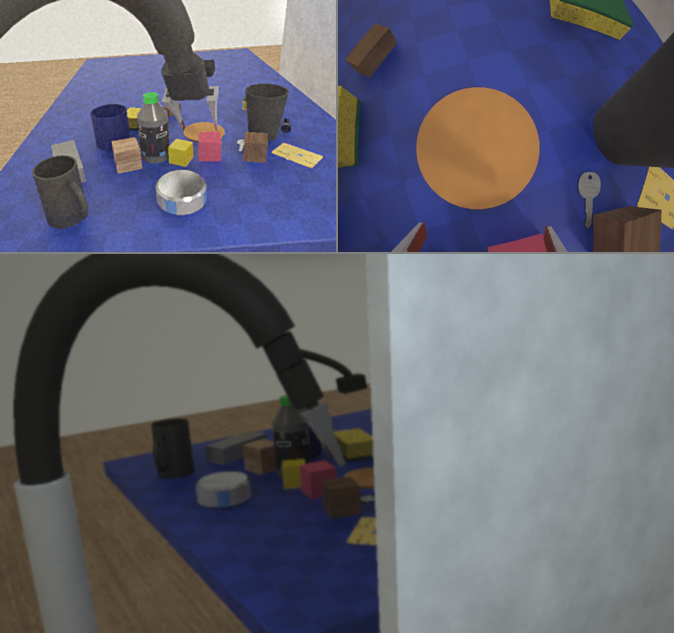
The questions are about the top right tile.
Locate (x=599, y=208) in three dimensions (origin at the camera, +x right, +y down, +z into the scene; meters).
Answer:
(0.085, 0.072, 0.151)

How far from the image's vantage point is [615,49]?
20.7cm

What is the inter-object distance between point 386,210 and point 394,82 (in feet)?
0.374

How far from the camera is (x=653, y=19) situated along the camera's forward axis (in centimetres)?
35.7

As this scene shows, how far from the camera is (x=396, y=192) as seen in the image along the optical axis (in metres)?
0.134

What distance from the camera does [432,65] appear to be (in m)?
0.168

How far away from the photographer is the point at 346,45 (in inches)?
6.55

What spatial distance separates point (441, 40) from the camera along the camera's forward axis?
17.8cm

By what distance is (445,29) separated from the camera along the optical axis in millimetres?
182

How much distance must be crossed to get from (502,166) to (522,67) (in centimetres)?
9.4

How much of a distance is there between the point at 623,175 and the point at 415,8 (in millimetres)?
289

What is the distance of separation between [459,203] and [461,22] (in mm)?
176

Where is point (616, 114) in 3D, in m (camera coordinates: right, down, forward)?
(0.081, -0.010, 0.129)

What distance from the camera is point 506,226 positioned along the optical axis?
13.8 cm

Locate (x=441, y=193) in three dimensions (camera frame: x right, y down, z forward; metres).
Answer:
(-0.049, 0.050, 0.136)

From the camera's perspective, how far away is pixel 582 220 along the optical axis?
0.147 m

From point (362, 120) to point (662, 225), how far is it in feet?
1.099
